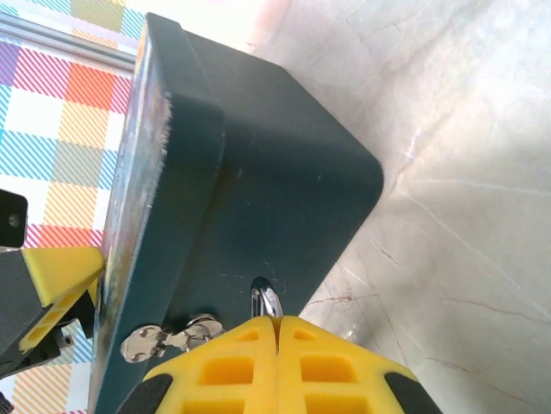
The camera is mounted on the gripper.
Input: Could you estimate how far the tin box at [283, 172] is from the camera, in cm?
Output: 9.7 centimetres
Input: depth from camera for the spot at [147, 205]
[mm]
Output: 86 millimetres
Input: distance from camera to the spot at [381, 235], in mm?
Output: 114 millimetres
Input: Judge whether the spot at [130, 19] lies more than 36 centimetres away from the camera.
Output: yep
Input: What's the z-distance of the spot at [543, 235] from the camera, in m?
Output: 0.074 metres
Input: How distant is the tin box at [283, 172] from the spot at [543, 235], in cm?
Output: 6.3 centimetres
